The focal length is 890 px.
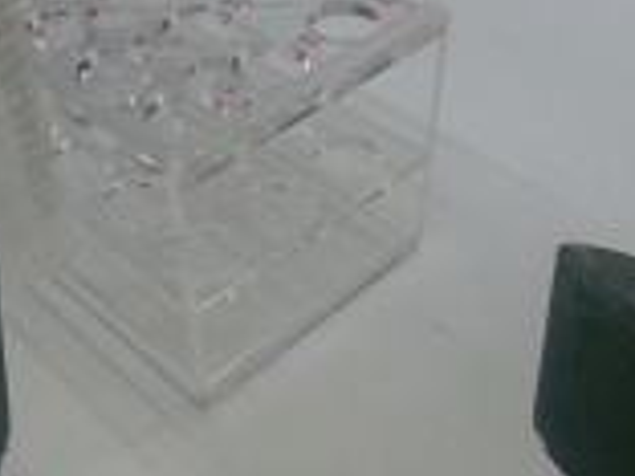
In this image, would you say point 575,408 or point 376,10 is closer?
point 575,408

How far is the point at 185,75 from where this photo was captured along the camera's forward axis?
19.5cm

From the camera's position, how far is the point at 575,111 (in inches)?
11.83

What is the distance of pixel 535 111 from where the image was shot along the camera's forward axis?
0.301 metres

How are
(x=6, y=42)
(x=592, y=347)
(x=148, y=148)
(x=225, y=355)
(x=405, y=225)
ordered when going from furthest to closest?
(x=405, y=225), (x=225, y=355), (x=148, y=148), (x=6, y=42), (x=592, y=347)

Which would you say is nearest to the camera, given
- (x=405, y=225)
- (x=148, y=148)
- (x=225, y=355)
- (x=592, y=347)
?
(x=592, y=347)

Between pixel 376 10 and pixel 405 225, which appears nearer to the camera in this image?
pixel 376 10

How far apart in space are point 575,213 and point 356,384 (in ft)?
0.293

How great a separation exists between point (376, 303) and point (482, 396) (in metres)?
0.038

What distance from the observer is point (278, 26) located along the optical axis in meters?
0.206

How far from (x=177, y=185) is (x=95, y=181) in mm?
55

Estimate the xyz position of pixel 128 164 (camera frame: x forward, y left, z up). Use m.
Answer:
(0.186, 0.040, 0.015)

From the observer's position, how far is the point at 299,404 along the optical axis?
0.701 feet

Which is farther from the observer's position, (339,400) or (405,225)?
(405,225)

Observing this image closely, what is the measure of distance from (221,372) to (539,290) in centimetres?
8.8

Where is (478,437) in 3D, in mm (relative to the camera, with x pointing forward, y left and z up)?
(209, -37, -47)

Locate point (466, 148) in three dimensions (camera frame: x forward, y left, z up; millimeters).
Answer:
(287, -45, 27)

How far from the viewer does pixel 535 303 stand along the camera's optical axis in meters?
0.240

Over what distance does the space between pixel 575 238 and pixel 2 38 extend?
7.01 inches

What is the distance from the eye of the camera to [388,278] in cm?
24.6

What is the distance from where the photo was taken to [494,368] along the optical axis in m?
0.224

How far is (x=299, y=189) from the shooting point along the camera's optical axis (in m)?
0.230

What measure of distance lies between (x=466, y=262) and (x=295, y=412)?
6.9 cm
